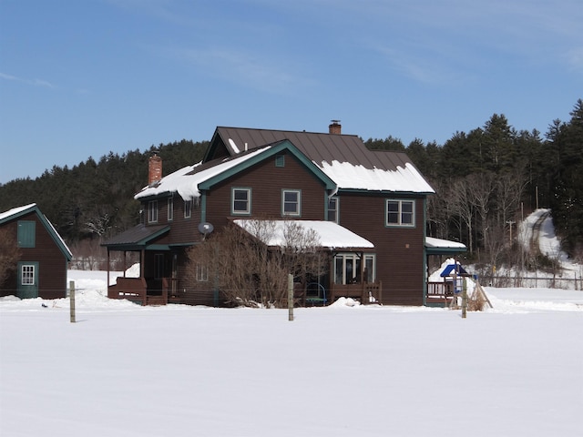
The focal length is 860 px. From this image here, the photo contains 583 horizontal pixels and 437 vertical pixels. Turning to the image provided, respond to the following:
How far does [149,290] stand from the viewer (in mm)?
39406

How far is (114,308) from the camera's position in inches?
1310

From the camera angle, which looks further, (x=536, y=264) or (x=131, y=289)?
(x=536, y=264)

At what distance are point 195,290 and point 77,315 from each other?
399 inches

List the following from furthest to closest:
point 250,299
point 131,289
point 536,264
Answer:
point 536,264, point 131,289, point 250,299

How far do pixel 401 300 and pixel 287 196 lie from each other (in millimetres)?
8179

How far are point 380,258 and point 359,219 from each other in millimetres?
2152

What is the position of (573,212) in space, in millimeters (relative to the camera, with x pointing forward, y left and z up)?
(76875, -25105, 527)

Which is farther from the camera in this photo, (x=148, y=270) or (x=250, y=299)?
(x=148, y=270)

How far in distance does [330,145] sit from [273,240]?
12.1 m

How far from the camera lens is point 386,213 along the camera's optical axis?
4178 centimetres

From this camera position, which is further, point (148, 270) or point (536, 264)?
point (536, 264)

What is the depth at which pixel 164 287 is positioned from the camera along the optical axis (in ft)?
125

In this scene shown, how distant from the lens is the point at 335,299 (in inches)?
1458

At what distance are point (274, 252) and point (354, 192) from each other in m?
8.82

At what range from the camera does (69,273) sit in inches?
3078

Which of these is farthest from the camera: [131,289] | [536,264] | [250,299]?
[536,264]

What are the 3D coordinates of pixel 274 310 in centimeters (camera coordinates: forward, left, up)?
(3050, 60, -327)

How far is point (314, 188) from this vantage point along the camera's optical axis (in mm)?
38531

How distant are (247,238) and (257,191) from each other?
4116 mm

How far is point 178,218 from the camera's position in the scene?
128 ft

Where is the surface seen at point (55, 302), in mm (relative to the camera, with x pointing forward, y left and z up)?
(34469, 9438, -3364)

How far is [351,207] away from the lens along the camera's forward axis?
134 ft
